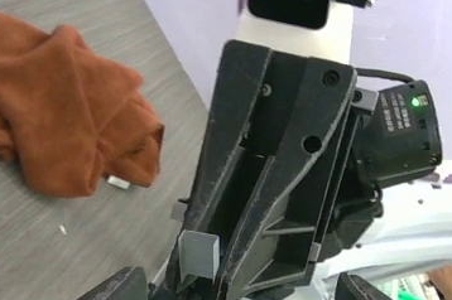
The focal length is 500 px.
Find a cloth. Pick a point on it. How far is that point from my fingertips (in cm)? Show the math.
Where the fingertips would meet: pixel (238, 278), depth ≈ 14.9 cm
Cloth: pixel (51, 106), depth ≈ 39.3 cm
Forward = object depth − fingertip depth = 39.3 − 14.9 = 24.4 cm
Right of the fingertips ≈ -15.3 cm
Down from the fingertips ≈ -10.9 cm
Distance = √(forward² + right² + down²) = √(24.4² + (-15.3)² + (-10.9)²) = 30.8 cm
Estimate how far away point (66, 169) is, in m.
0.40
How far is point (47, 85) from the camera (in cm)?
39.0
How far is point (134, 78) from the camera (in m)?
0.45
